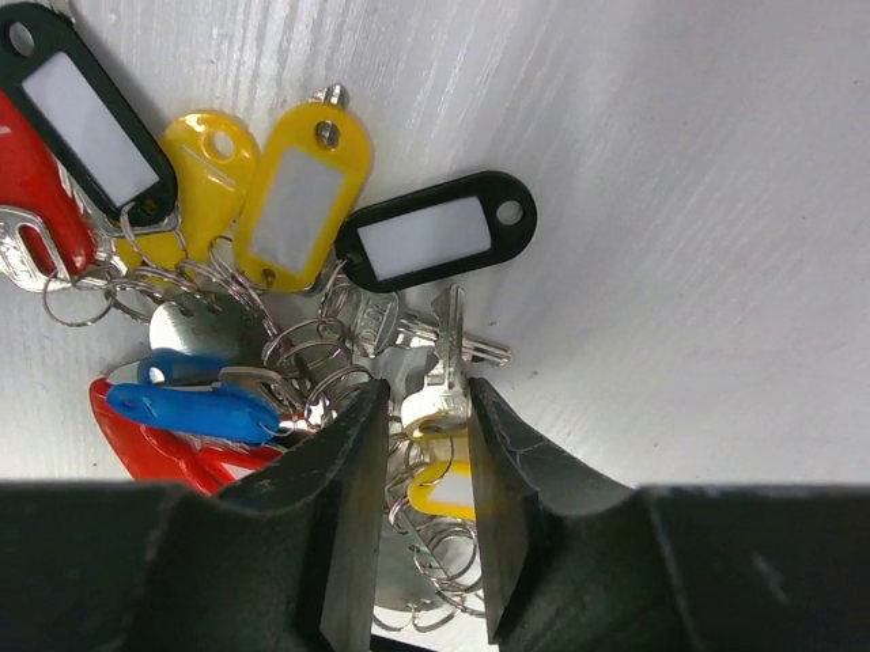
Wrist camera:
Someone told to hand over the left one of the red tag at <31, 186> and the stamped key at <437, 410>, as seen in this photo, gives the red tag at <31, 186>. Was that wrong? No
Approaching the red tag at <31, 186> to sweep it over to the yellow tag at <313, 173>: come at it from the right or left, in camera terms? Left
